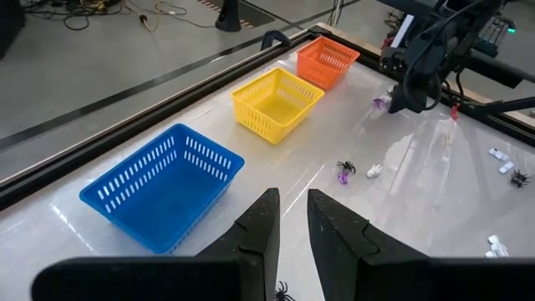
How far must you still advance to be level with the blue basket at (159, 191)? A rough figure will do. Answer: around 22 centimetres
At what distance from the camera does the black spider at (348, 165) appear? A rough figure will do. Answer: around 46 centimetres
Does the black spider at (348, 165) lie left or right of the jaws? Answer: right
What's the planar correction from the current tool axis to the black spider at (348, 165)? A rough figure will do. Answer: 12 centimetres right and 12 centimetres down
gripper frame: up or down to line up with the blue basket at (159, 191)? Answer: down
